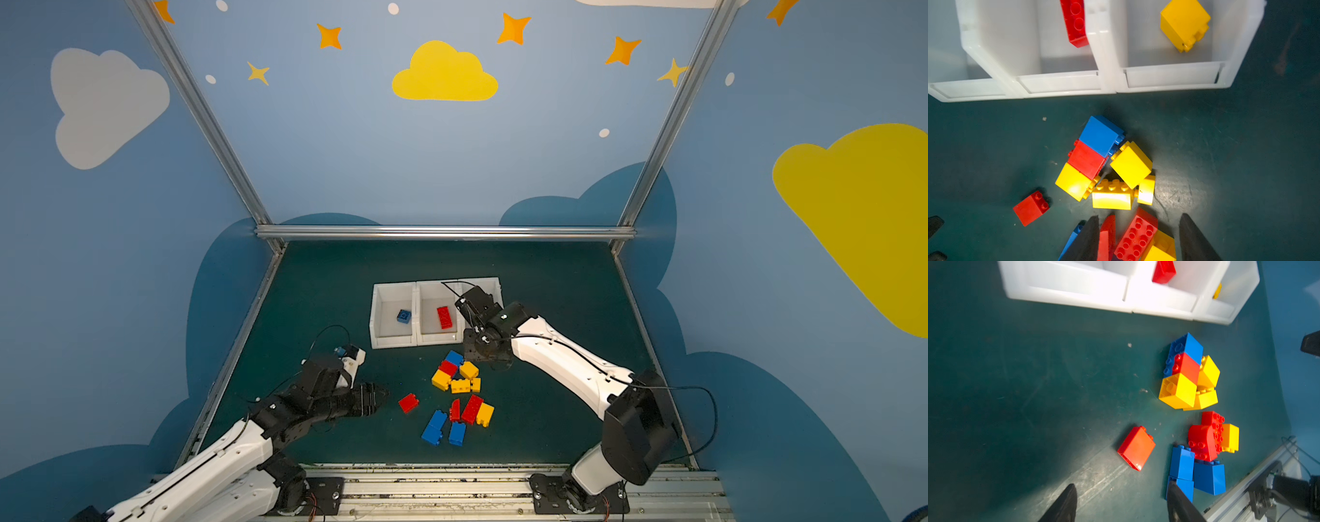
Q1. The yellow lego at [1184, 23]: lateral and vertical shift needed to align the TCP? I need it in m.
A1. right 0.052, up 0.108

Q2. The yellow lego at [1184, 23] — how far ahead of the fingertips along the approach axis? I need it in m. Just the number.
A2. 0.128

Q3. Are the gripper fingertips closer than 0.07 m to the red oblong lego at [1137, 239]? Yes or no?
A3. no

